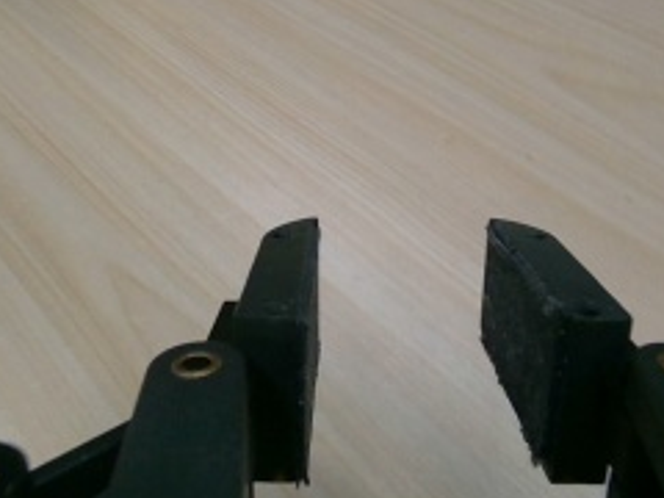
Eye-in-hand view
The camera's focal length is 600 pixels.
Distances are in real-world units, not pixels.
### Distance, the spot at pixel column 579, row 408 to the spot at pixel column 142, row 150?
178 mm.

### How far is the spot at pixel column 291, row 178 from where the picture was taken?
204 mm.

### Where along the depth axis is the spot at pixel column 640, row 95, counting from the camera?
227 mm.

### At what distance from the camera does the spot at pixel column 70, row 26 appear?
257 mm.

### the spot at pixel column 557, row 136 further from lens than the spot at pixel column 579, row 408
Yes.

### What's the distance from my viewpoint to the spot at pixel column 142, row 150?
213 mm.

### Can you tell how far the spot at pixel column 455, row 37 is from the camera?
250 mm.

